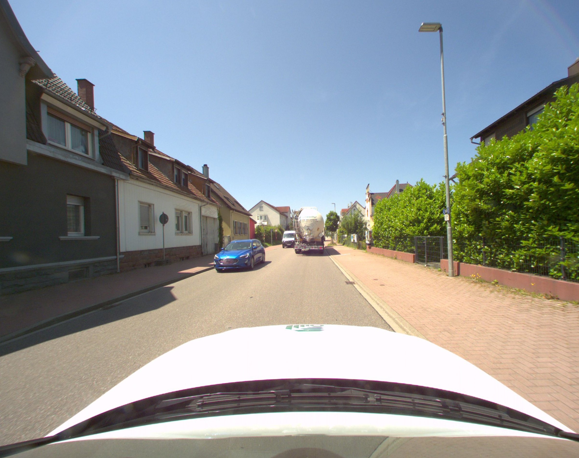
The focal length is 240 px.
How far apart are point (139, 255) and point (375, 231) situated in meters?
14.6

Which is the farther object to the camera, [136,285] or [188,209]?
[188,209]

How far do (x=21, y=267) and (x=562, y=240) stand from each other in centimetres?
1362

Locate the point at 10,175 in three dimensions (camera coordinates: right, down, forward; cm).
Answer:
(-797, -149, 722)

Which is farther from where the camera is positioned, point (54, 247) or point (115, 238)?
point (115, 238)

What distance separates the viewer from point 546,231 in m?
4.69

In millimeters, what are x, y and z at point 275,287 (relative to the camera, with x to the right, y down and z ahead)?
(-414, 1764, 7201)

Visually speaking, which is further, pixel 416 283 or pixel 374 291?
pixel 416 283

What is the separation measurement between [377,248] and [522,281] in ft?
39.1

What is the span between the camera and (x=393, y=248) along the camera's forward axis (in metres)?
13.7

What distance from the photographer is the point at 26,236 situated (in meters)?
7.52

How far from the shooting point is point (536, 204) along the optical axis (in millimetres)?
4742

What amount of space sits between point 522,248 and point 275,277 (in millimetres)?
7216

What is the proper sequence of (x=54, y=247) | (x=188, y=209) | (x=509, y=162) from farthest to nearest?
1. (x=188, y=209)
2. (x=54, y=247)
3. (x=509, y=162)

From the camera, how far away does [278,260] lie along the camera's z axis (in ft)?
51.8

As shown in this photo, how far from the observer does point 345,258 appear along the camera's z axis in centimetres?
1530

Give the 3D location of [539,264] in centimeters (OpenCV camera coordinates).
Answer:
(564, 79, 497)

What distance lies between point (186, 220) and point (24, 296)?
11140 millimetres

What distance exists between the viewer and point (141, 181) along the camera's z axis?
1249 centimetres

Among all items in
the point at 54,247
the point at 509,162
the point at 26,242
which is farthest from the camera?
the point at 54,247

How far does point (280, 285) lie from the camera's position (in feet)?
24.5

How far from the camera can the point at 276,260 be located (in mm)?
15303

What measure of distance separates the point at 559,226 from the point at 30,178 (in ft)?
45.6
